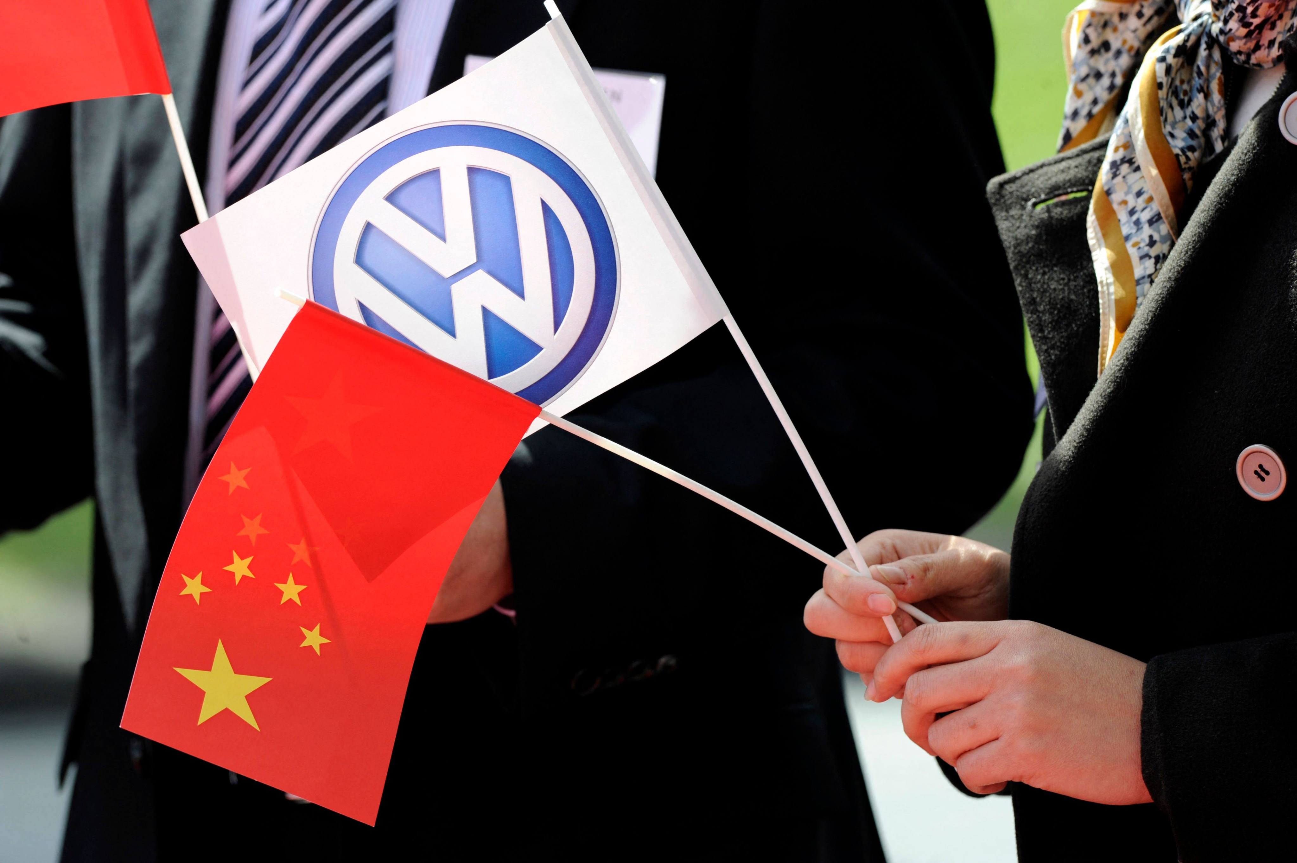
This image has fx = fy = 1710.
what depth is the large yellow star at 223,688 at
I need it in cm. ~76.8 cm
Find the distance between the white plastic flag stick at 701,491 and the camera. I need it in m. ~0.768 m
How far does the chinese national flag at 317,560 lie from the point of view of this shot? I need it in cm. ~77.6 cm
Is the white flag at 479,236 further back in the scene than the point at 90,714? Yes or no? No
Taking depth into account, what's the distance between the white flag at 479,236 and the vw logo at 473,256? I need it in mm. ~10 mm
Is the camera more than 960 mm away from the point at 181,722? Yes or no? No
